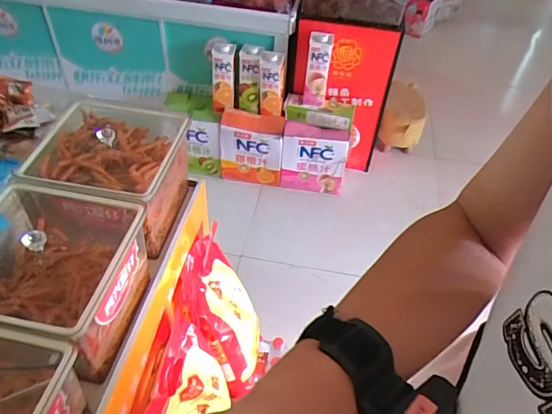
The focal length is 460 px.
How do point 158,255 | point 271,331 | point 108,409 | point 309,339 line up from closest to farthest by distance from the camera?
point 309,339 < point 108,409 < point 158,255 < point 271,331

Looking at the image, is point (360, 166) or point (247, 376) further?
point (360, 166)

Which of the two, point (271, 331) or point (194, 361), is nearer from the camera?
point (194, 361)

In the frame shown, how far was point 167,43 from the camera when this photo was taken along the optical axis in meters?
1.793

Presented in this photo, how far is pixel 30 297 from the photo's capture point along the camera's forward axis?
2.338 ft

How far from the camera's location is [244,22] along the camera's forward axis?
1600 mm

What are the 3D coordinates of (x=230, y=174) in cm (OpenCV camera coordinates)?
(-19.8, -14.0, 201.5)

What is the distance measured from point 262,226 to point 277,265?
0.351 m

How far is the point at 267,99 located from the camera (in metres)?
1.787

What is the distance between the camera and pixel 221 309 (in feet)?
3.479

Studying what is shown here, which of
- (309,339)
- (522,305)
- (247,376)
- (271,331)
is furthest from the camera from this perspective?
(271,331)

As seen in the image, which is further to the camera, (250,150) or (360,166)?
(360,166)

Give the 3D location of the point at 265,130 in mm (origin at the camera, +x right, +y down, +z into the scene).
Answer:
(-43, -302, 1835)

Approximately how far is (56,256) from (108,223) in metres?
0.102

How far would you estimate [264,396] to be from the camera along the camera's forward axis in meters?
0.250

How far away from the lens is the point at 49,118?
1000 millimetres

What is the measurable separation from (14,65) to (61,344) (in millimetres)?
1866

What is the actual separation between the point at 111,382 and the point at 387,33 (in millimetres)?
1408

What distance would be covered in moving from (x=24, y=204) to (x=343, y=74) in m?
1.284

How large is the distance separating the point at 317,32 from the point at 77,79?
1061 mm

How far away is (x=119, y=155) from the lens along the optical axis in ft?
2.879

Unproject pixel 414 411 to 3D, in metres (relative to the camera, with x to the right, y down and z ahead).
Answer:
(0.079, 0.116, 0.264)

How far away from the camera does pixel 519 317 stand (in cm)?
23.6
